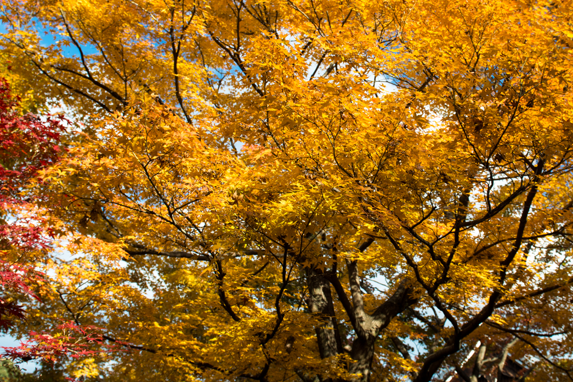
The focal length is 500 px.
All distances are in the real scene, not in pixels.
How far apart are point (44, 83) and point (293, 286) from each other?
5.56m

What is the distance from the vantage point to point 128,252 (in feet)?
25.5

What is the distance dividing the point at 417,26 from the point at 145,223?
13.7 ft

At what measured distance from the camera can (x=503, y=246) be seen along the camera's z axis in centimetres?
604

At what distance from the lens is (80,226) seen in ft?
26.6

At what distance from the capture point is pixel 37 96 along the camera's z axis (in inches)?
364

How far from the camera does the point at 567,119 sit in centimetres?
407

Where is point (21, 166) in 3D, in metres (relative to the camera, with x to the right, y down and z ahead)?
(-3.21, -0.33, 6.67)

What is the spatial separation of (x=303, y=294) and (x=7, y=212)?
15.7 ft

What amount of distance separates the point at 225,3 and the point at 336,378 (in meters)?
6.05

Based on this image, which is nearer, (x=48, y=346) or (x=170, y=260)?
(x=48, y=346)

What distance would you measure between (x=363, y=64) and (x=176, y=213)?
275 cm

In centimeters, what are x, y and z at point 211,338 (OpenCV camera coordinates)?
(-96, 200, 717)

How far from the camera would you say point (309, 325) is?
21.9 feet

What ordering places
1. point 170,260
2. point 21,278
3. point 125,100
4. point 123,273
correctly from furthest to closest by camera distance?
point 170,260 → point 125,100 → point 123,273 → point 21,278

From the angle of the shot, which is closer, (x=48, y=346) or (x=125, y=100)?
(x=48, y=346)

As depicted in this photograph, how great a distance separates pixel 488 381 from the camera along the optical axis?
13162mm

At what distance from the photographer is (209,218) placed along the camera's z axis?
18.5 ft

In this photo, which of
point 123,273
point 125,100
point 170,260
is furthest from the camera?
point 170,260

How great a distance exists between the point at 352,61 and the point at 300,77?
684mm

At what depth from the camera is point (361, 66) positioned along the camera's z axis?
5.77 metres

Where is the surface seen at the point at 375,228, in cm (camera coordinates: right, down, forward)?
(96, 38, 517)
